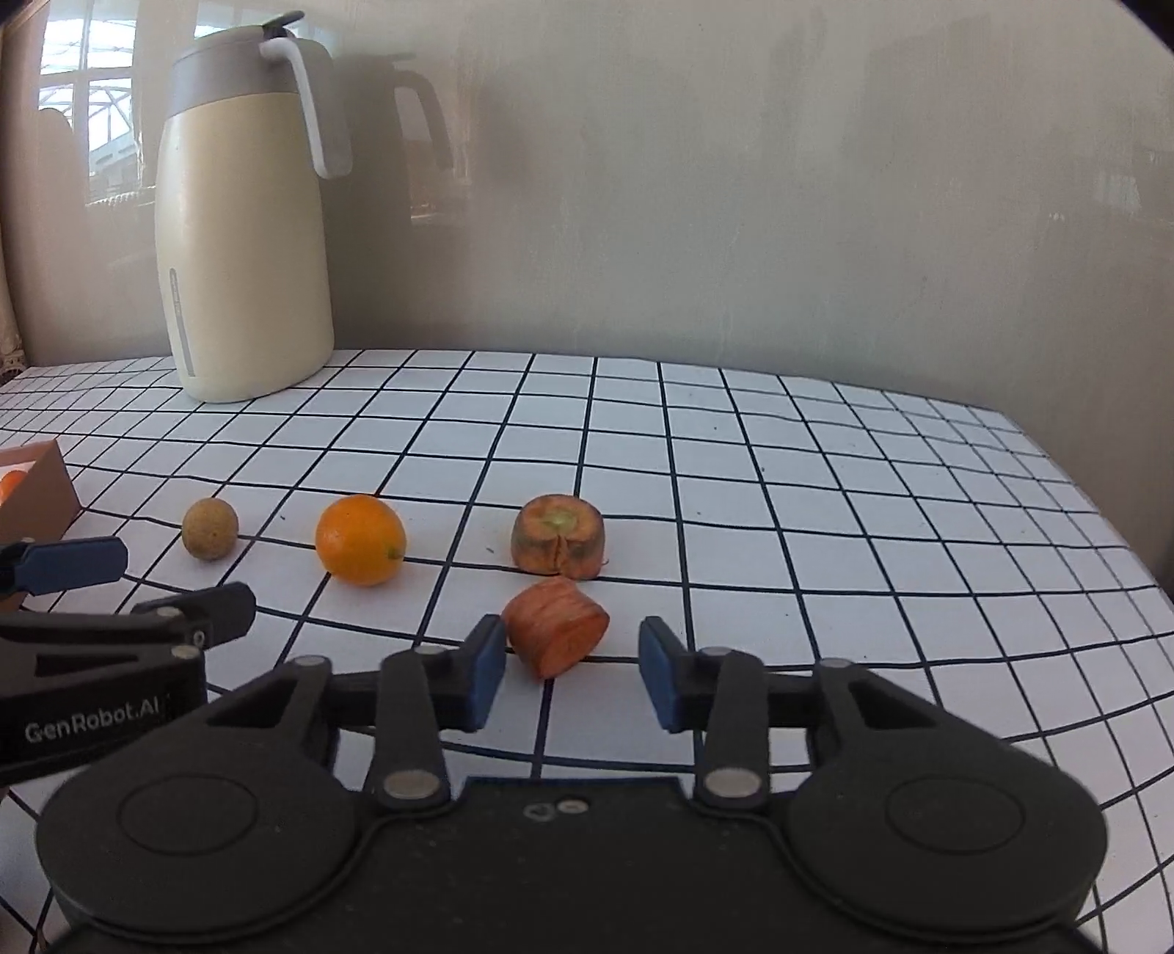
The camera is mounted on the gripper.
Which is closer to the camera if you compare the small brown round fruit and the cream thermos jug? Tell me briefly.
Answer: The closer one is the small brown round fruit.
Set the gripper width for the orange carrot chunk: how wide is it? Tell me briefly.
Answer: Around 2.8 cm across.
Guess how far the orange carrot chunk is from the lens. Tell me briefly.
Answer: Close to 15.7 cm.
